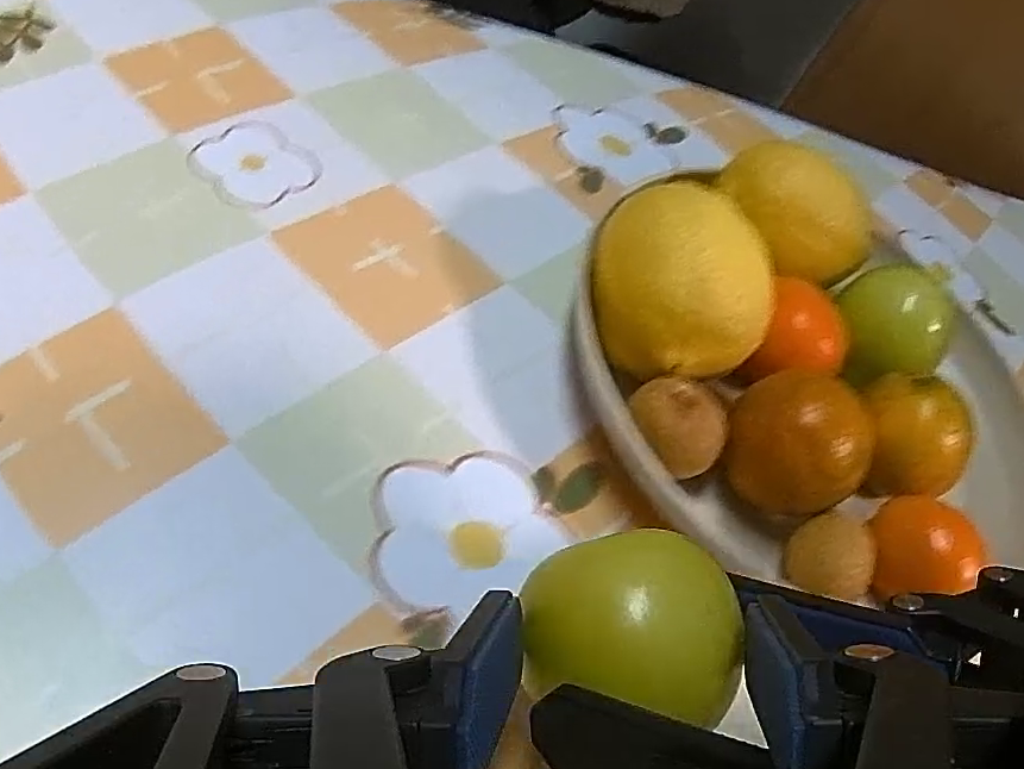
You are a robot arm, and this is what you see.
Query: the yellowish fruit at <680, 267> broader than 100 millimeters
(Y/N)
Result: N.
Query: To grasp the orange at <799, 450>, what opening width is needed (millimetres)? A rough figure will do.
Result: 42
Query: the depth at the round green apple at <634, 617> (millimetres)? A rough figure will do.
Result: 160
